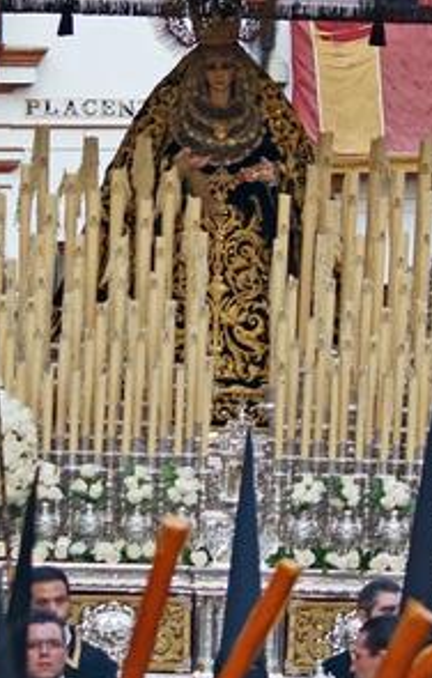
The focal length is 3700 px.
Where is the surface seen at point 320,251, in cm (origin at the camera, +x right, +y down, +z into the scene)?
(42, -35, 1501)

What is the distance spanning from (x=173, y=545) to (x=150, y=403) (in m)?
7.91

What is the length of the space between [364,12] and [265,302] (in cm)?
165

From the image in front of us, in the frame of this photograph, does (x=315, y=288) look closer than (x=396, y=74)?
Yes

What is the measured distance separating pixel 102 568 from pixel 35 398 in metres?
0.83

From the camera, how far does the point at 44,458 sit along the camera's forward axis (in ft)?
47.3

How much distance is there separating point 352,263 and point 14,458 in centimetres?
178

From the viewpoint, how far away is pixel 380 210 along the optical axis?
49.4 feet

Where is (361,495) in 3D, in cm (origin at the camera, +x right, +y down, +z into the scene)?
(56, 60, 1433)

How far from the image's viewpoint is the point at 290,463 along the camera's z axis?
47.4 feet

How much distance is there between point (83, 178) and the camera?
50.2ft

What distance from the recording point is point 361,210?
943 inches

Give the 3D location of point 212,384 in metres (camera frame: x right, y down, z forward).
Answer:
(-0.01, 0.19, 15.14)

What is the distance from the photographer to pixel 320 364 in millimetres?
14599

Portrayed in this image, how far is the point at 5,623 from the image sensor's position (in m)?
6.89

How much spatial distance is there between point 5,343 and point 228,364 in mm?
1524

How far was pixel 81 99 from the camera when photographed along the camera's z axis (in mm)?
25690

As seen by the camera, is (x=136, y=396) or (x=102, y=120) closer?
(x=136, y=396)

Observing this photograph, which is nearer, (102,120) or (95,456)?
(95,456)

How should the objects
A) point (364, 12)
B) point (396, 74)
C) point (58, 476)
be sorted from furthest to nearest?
1. point (396, 74)
2. point (364, 12)
3. point (58, 476)

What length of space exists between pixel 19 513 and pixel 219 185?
2727mm

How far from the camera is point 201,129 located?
16310 mm

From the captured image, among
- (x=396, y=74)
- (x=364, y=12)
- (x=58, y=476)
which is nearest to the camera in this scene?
(x=58, y=476)
